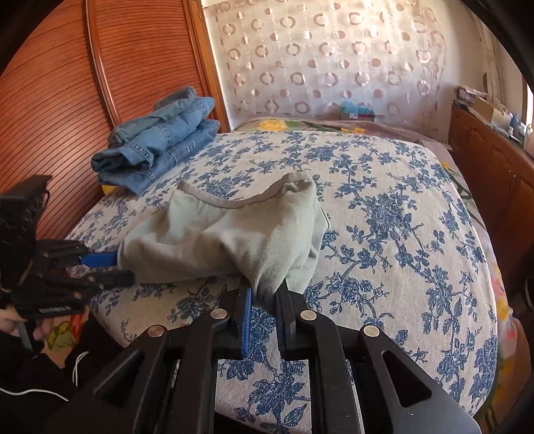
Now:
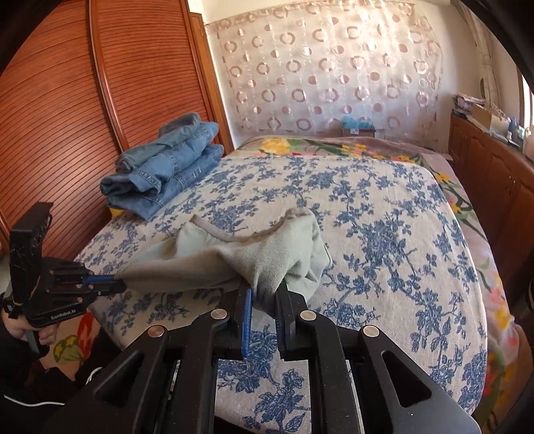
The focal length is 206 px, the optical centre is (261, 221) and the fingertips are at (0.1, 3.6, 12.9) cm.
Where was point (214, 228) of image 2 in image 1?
[205, 194]
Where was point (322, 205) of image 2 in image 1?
[322, 176]
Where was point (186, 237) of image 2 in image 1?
[176, 208]
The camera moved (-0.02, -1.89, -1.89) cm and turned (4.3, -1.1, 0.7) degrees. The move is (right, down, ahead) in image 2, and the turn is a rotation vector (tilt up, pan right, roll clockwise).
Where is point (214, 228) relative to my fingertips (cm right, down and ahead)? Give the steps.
In image 1: (205, 194)
Lens distortion: too large to triangulate
Depth by eye ≈ 24.9 cm
Right of the camera = (x − centre x) × depth ÷ focal length = (214 − 261) × 24.9 ÷ 206 = -5.7 cm
Down from the camera = (y − centre y) × depth ÷ focal length = (228 − 221) × 24.9 ÷ 206 = 0.8 cm
Offset = (right, down, depth) − fingertips = (-5.7, 0.8, 24.9) − (0.1, 3.6, 12.9) = (-5.8, -2.8, 12.0) cm
Between the fingers? no
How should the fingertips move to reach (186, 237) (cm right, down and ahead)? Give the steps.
In image 1: (176, 208)
Lens distortion: too large to triangulate
Depth by eye ≈ 24.1 cm
Right of the camera ≈ -9.3 cm
Down from the camera ≈ 2.0 cm
Offset = (right, down, depth) − fingertips = (-9.3, 2.0, 24.1) − (0.1, 3.6, 12.9) = (-9.4, -1.6, 11.2) cm
Between the fingers? no
